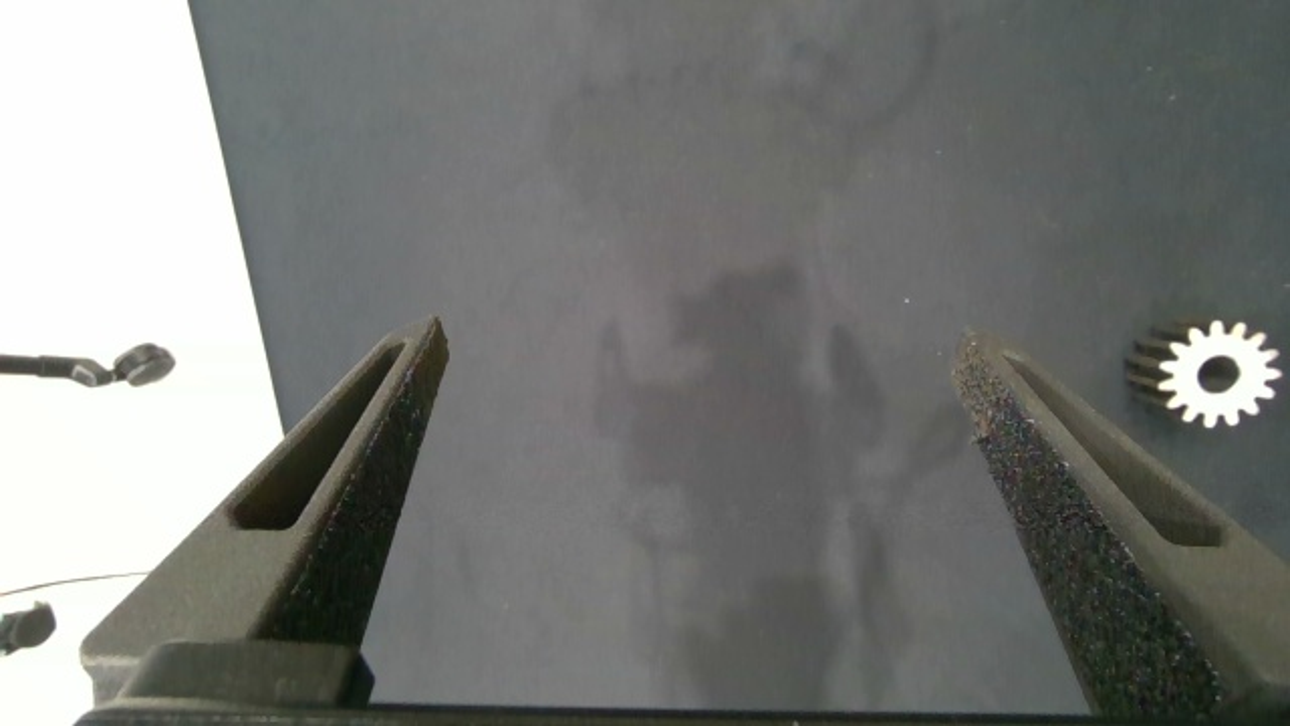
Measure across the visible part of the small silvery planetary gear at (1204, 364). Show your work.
Real span ≈ 4.0 cm
Edge pixels: (1204, 323), (1204, 424)
Apparent span = 424 - 323 = 101 px
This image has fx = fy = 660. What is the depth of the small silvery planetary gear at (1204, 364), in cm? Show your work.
Depth = focal length × real span / apparent span = 660 × 4.0 / 101 = 26.1 cm
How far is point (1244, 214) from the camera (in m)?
0.267
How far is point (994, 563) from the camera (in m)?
0.304
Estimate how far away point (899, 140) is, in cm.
28.4
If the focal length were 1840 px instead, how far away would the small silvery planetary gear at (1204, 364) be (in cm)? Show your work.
Depth = focal length × real span / apparent span = 1840 × 4.0 / 101 = 72.9 cm
